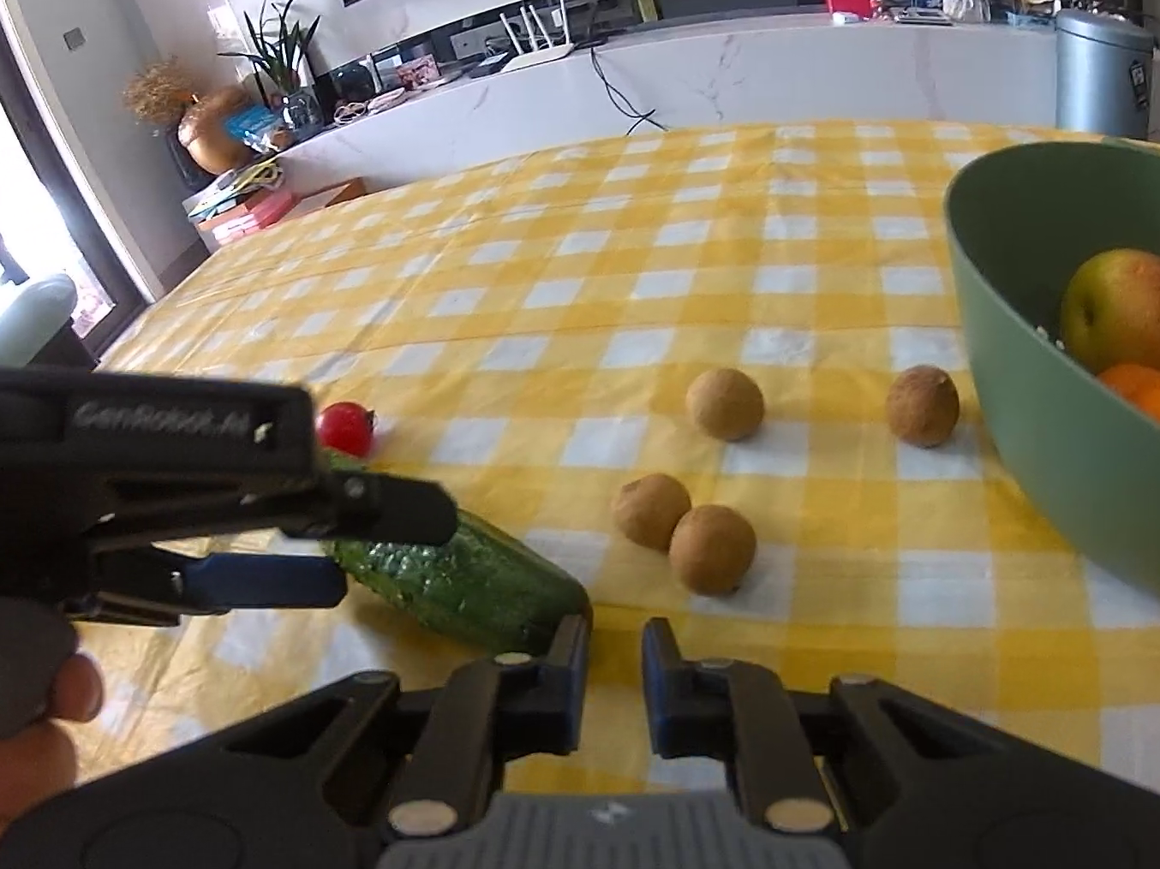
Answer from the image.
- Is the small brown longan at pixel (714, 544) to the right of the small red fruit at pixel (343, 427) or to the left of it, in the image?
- right
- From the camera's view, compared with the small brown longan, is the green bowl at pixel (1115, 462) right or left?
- right
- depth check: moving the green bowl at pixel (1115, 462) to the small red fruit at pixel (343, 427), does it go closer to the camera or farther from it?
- farther
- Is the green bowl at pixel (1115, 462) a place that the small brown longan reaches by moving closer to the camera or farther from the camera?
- closer
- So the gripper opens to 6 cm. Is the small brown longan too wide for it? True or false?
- false
